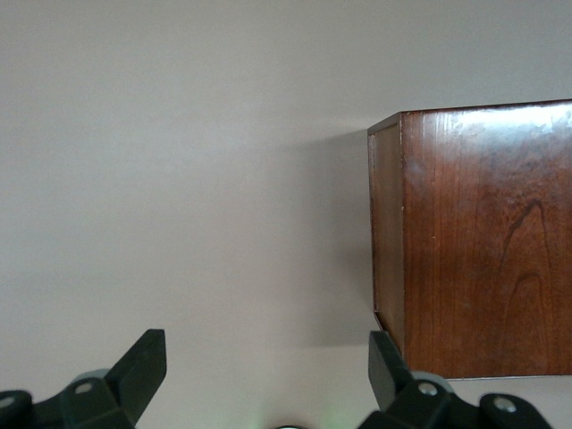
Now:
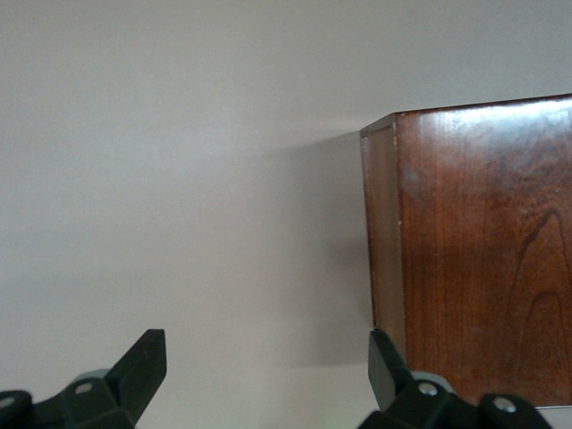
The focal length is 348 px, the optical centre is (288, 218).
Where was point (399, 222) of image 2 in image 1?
[402, 207]
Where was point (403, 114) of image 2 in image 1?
[408, 113]
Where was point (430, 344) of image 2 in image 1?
[426, 317]
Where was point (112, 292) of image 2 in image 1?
[133, 272]
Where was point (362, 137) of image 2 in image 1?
[369, 135]
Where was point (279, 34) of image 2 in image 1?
[296, 38]
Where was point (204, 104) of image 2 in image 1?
[225, 100]
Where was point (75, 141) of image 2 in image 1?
[105, 131]
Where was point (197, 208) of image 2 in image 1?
[215, 196]
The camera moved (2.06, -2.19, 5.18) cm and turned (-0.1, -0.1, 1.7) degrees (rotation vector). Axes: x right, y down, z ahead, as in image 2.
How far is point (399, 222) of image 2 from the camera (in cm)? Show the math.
Same point in image 1: (402, 207)
Lens distortion: small
Without the rotation = (402, 207) rotated by (0.1, 0.1, -1.7) degrees = (402, 203)
Shift in y = 203 - 222 = -19 px
Pixels from centre = 203 - 218 = -15 px
Depth = (focal length * move down - pixels from centre * move ahead) / shift = (348 * (-2.19) - (-15) * 5.18) / (-19) = (-762.12 - (-77.7)) / (-19) = -684.42 / (-19) = 36.0 cm
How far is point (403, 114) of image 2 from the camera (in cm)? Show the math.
Same point in image 1: (408, 113)
Lens distortion: small
Without the rotation = (408, 113) rotated by (0.1, 0.1, -1.7) degrees = (406, 109)
Shift in y = 109 - 114 = -5 px, too small to triangulate
Depth ≈ 35.0 cm
